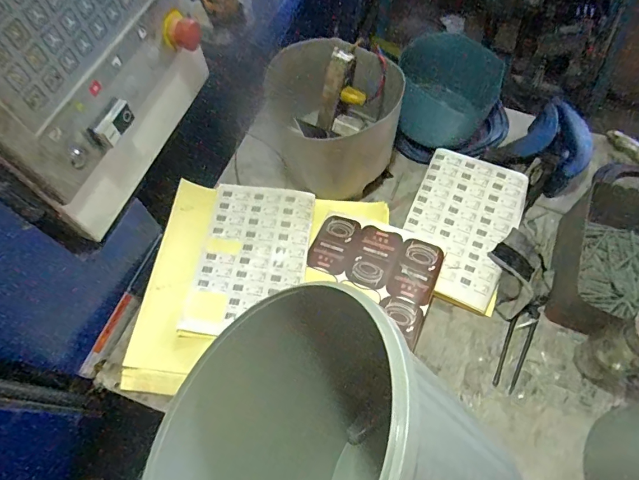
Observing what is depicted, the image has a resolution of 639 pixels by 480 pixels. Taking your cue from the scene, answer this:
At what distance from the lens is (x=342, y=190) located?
0.760m

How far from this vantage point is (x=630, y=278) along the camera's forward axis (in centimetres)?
69.1

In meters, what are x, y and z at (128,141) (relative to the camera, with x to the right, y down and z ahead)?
(-0.255, -0.133, 0.580)

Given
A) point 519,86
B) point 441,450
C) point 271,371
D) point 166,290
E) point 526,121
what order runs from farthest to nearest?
point 519,86 > point 526,121 > point 166,290 > point 271,371 > point 441,450

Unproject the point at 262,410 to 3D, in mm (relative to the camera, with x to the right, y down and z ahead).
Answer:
(-56, 172, 424)

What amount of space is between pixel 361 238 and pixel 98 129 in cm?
41.8

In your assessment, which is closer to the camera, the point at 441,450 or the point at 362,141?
the point at 441,450

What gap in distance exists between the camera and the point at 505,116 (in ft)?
2.840

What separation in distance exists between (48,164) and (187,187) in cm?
31.1

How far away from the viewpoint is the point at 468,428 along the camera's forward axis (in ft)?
1.054

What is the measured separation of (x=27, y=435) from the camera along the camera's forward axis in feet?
1.771

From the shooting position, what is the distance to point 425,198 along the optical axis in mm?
769

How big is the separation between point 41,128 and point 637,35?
1736 mm

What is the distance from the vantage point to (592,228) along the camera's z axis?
73.4 centimetres

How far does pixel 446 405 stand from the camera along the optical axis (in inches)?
12.31

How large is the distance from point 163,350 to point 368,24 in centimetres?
152.8

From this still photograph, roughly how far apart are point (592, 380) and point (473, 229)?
0.304 meters

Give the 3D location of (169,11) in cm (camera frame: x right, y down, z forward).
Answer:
(-19.6, -30.1, 56.6)

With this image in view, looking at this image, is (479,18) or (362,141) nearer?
(362,141)

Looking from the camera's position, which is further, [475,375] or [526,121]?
[526,121]

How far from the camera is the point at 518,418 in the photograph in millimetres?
616

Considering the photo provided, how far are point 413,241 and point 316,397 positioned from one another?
349mm

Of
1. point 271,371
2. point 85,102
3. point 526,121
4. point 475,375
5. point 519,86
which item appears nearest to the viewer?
point 271,371
